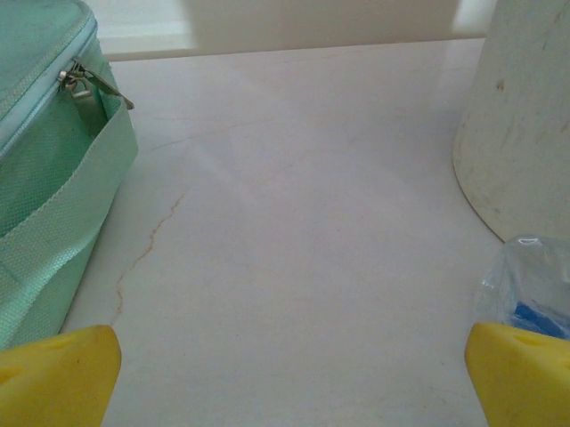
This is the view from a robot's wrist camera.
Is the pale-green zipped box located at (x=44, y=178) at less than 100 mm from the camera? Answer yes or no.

No

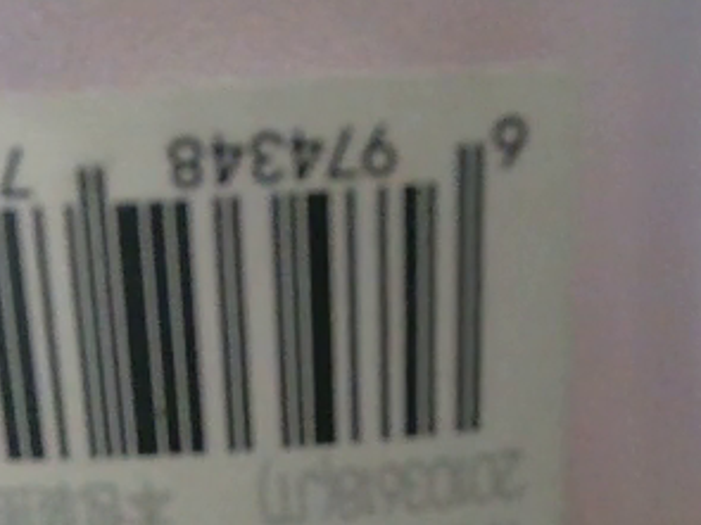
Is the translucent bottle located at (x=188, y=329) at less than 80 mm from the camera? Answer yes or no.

Yes

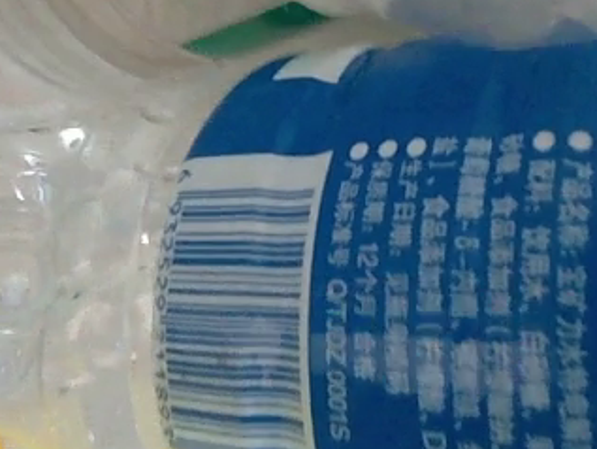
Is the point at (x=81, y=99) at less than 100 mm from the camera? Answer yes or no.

No

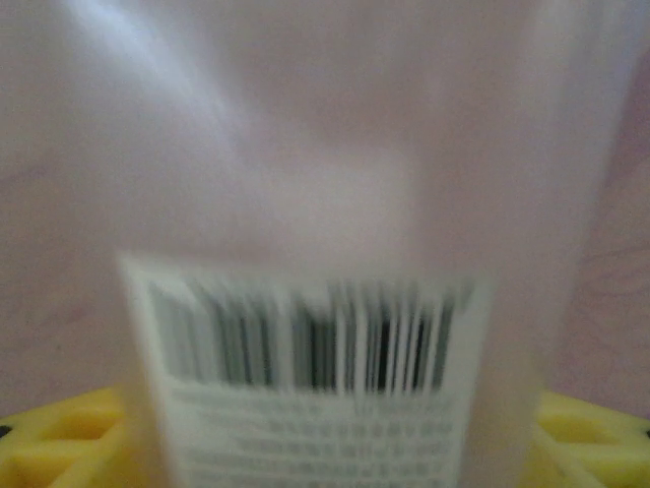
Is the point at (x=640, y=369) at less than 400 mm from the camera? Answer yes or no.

Yes

